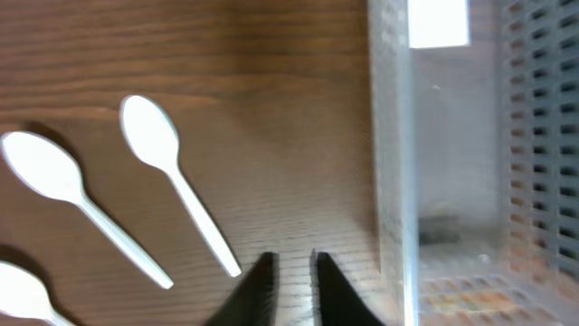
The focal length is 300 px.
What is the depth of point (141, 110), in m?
0.233
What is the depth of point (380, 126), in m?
0.230
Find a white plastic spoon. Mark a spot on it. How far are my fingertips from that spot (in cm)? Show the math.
Where the fingertips would meet: pixel (288, 267), depth ≈ 9.5 cm
White plastic spoon: pixel (149, 131), depth ≈ 23.3 cm
Forward = object depth - fingertip depth = 23.3 - 9.5 = 13.8 cm
Right of the fingertips ≈ -11.2 cm
Down from the fingertips ≈ -5.9 cm
Total distance = sqrt(forward^2 + right^2 + down^2) = sqrt(13.8^2 + (-11.2)^2 + (-5.9)^2) = 18.7 cm
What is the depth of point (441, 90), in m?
0.240
